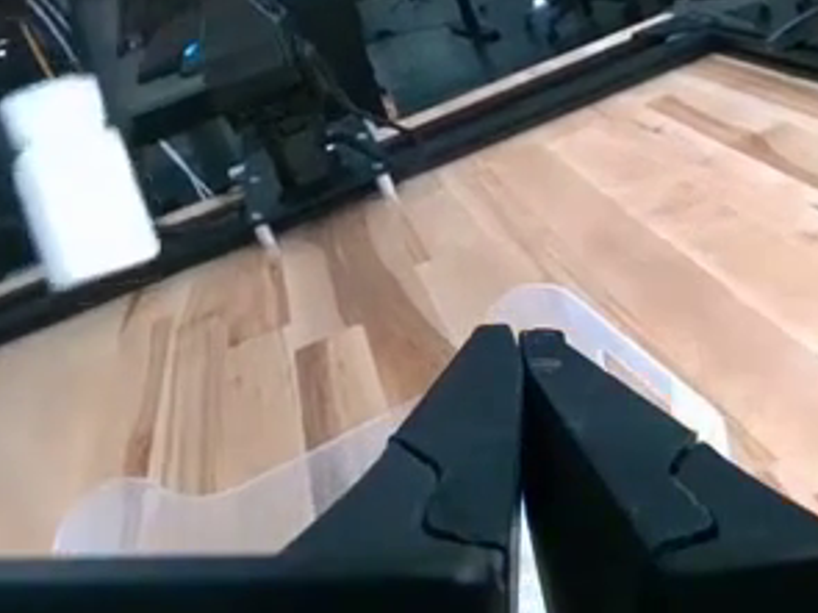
Query: Quick check: width of the bottle at (90, 228)? Report lengths in millimeters. Number only.
Result: 39
Query: Depth of the bottle at (90, 228) from the viewer? Report lengths in millimeters. Number only.
Result: 315
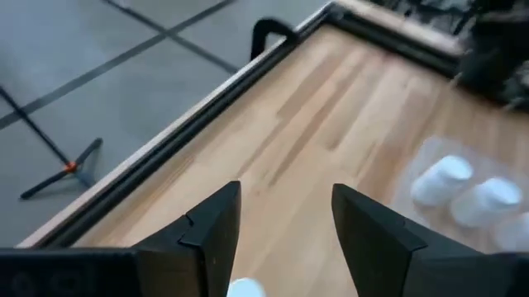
Query: Depth of the bottle at (438, 185) from the viewer? Report lengths in millimeters. Number only.
Result: 355
